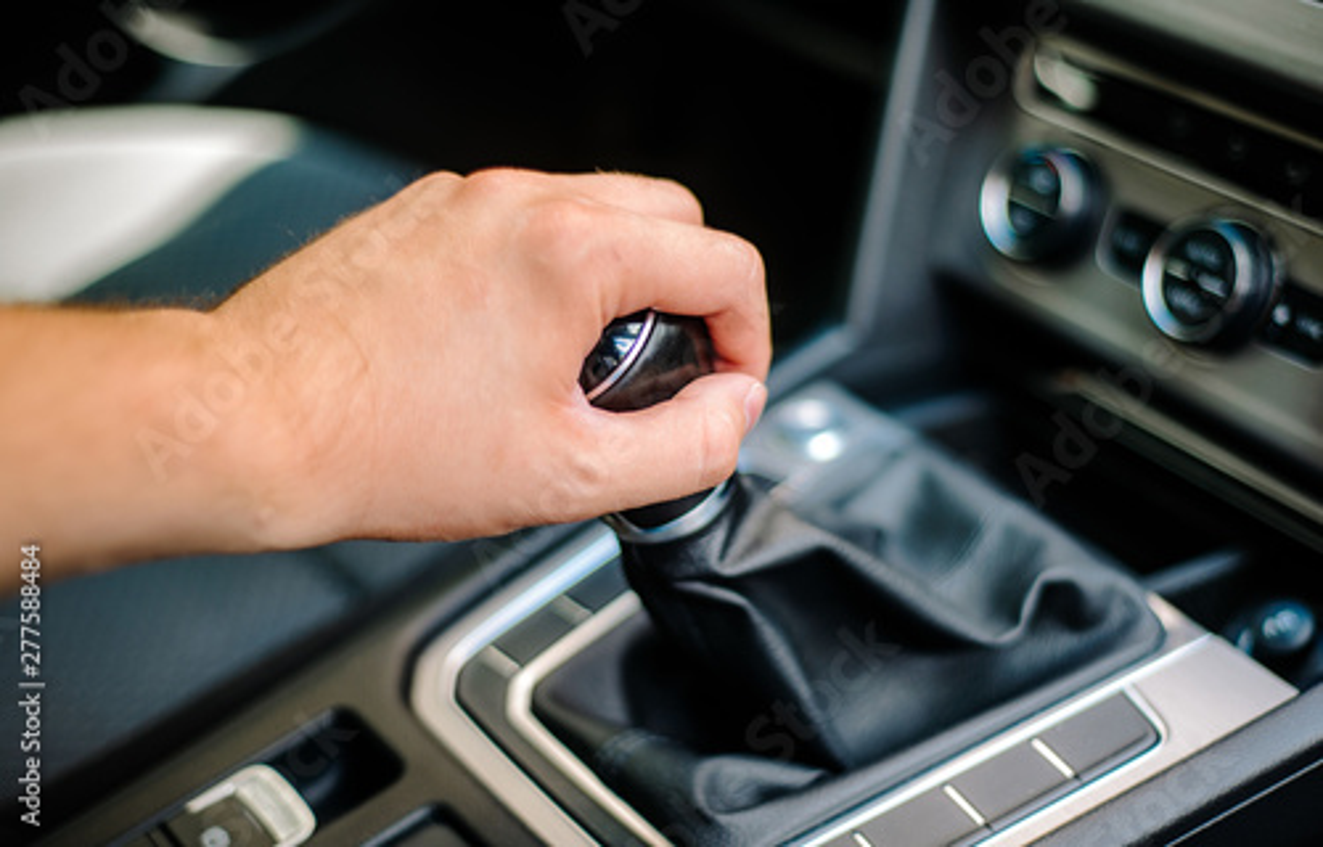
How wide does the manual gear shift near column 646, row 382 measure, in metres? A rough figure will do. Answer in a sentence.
Edge to edge, the manual gear shift near column 646, row 382 spans 0.04 metres.
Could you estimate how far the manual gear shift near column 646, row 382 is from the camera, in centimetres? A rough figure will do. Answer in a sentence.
Relative to the camera, the manual gear shift near column 646, row 382 sits at a depth of 65 centimetres.
